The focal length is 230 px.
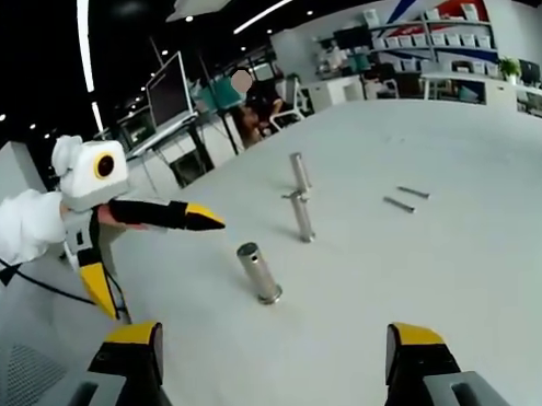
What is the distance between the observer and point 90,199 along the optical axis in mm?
180

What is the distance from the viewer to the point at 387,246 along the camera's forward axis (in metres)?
0.224

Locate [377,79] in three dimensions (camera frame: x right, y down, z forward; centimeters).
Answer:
(204.5, -242.3, 370.8)

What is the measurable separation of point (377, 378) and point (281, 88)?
2.830m

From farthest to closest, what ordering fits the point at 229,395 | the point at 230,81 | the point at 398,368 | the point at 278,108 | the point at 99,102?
the point at 99,102
the point at 278,108
the point at 230,81
the point at 229,395
the point at 398,368

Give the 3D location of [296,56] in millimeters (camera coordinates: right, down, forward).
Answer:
(647, -3648, 4926)

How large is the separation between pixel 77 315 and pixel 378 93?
15.791 ft

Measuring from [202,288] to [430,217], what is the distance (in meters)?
0.292

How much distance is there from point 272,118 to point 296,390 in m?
2.401

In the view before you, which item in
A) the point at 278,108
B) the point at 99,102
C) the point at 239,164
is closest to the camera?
the point at 239,164

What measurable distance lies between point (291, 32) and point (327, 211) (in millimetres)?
6080

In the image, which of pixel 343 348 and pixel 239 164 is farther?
pixel 239 164

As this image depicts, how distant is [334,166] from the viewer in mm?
431

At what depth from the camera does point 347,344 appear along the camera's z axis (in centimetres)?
15.0

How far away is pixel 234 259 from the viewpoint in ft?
0.944

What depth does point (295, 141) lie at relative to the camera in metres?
0.665

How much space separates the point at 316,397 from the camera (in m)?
0.119

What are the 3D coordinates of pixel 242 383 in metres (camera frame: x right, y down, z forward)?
(-0.021, 0.143, 0.143)

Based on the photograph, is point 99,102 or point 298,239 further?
point 99,102

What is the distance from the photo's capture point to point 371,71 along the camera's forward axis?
3682mm

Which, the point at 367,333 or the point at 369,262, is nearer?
the point at 367,333

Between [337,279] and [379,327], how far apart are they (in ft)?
0.221

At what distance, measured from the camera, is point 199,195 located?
0.534 meters
